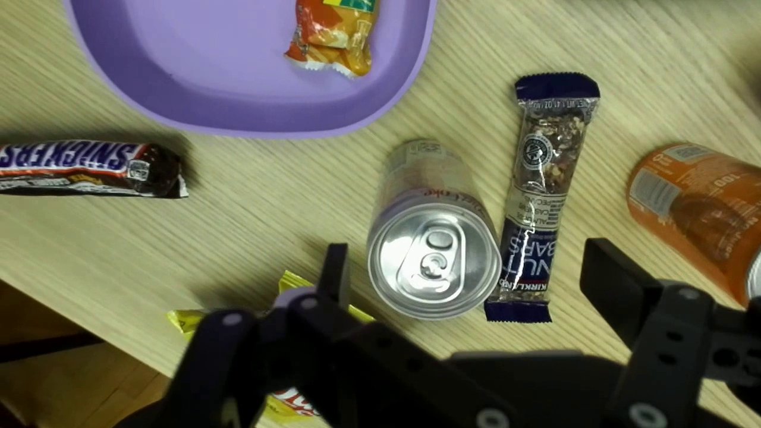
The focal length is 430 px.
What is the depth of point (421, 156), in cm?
22.3
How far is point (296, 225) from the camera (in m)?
0.29
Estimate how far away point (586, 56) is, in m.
0.24
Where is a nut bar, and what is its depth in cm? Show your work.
Pixel: (540, 196)
Endpoints: (524, 323), (559, 73)
Apparent size = √((559 - 524)² + (323 - 73)²) = 252 px
True size ≈ 15.8 cm
Depth = focal length · true size / apparent size = 430 · 15.8 / 252 = 27.0 cm
